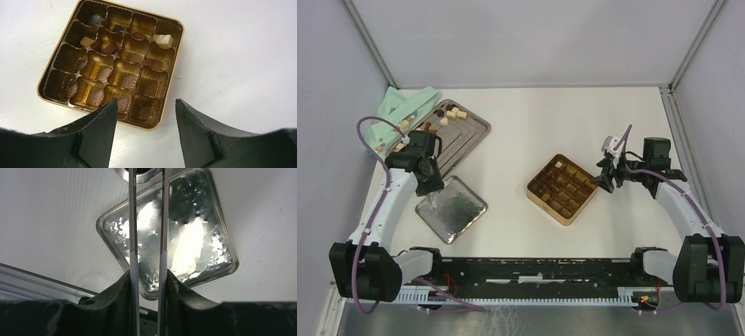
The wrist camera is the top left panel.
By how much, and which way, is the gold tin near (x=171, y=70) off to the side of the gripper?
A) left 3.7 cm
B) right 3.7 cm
B
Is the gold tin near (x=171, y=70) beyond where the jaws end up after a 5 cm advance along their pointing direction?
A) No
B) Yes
B
